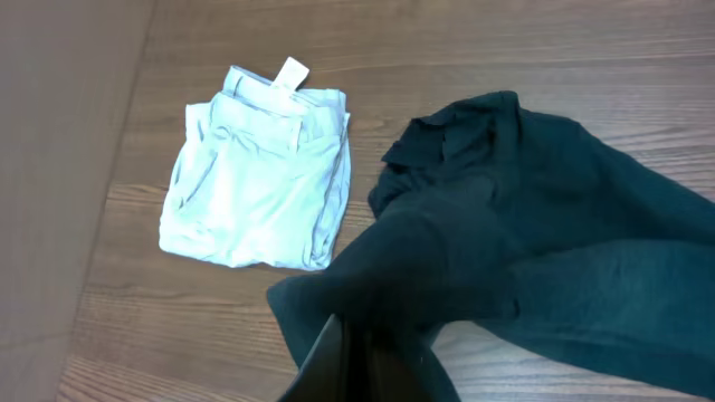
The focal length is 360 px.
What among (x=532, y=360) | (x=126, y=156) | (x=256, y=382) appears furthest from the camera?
(x=126, y=156)

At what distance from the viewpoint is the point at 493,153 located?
45.6 centimetres

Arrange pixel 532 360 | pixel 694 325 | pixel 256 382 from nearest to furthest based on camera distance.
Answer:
pixel 694 325
pixel 532 360
pixel 256 382

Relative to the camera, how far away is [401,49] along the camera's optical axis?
0.55 meters

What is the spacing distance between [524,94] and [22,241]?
2.382 ft

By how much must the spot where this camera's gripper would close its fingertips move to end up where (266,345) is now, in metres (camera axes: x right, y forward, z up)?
(-0.128, 0.405, -0.165)

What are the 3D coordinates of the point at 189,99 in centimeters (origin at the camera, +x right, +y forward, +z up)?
(-29.1, 61.9, 17.5)

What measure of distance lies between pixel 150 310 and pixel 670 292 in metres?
0.67

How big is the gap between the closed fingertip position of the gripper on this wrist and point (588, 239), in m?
0.41

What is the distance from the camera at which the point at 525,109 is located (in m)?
0.48

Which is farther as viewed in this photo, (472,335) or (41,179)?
(41,179)

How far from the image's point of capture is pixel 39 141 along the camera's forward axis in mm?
516

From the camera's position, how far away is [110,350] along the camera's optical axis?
0.56 metres

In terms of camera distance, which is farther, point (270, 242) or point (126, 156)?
point (126, 156)

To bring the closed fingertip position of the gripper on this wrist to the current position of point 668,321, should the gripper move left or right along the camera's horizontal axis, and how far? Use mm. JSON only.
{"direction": "right", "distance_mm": 313}

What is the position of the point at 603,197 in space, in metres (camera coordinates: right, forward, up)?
(0.287, 0.424, 0.006)

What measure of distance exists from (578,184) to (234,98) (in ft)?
1.56

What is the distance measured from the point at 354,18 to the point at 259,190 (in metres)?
0.32

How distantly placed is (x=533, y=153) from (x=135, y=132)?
0.64 m

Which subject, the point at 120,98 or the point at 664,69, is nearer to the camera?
the point at 664,69

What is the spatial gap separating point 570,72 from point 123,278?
2.394 feet

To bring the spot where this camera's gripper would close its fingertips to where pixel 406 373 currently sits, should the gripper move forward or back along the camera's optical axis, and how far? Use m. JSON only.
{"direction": "back", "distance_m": 0.033}

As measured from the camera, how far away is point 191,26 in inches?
25.69

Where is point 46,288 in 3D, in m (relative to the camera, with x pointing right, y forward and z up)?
(-0.469, 0.538, -0.130)

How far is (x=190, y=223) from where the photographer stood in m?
0.51

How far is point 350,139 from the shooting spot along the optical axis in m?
0.54

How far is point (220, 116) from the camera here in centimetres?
53.4
